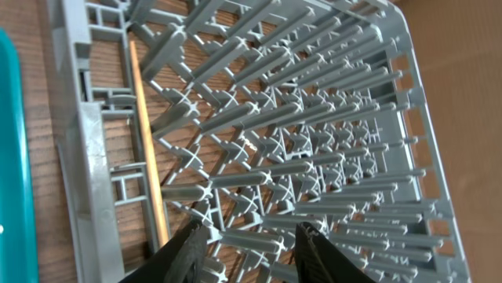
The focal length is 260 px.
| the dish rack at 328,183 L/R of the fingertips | right |
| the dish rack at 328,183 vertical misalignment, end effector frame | 14.0 cm down |
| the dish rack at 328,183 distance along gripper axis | 22.9 cm |
